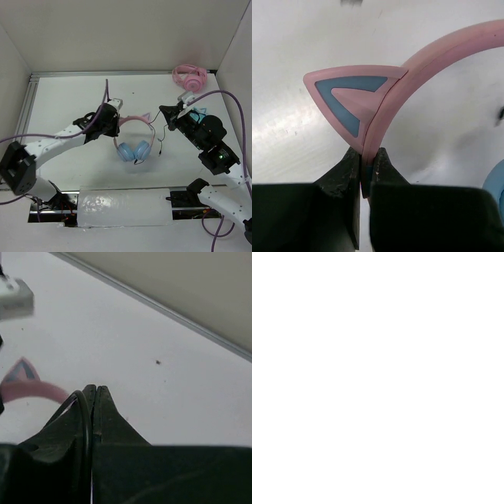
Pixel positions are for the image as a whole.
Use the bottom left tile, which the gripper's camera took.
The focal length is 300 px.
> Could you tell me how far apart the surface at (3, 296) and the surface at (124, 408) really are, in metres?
Looks like 0.343 metres.
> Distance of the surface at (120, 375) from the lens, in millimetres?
Roughly 603 millimetres.
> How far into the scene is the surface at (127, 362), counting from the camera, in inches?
It's 24.6 inches away.
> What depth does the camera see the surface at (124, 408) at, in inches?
I'd estimate 22.0 inches.
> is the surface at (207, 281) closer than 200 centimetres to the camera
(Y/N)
Y
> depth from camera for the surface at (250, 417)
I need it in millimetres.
Its depth is about 596 millimetres.
